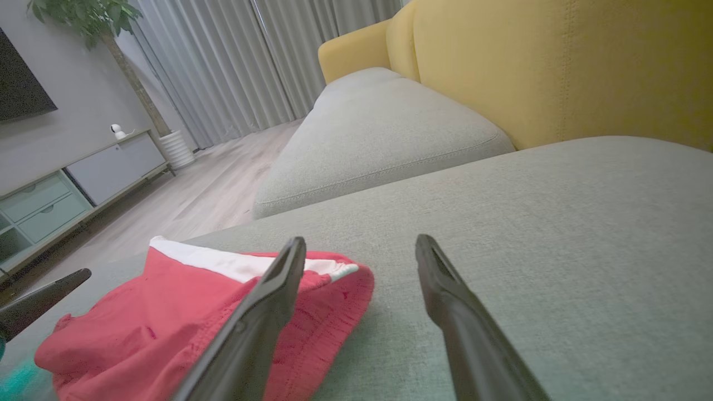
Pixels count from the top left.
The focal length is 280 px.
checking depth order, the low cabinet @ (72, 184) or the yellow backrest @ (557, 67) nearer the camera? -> the yellow backrest
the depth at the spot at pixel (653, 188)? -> Approximately 0.219 meters.
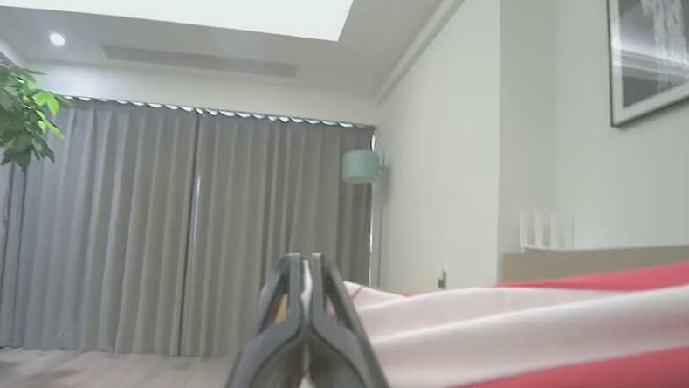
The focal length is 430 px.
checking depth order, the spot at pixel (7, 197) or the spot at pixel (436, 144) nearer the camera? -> the spot at pixel (436, 144)
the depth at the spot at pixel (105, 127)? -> Approximately 3.401 meters.
